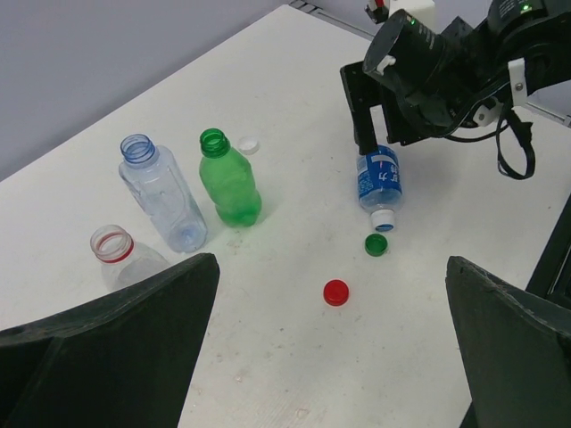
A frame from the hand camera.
the on-screen vertical direction for getting the green bottle near [227, 176] to the cap near [336, 289] is down
The vertical direction in the picture that takes the blue label near [378, 164] to the cap near [336, 289] is down.
In this photo, the way the cap near [336, 289] must go, left or right, to reach the green bottle near [227, 176] is left.
In the image, the blue label near [378, 164] is, relative to the green bottle near [227, 176], on the right.
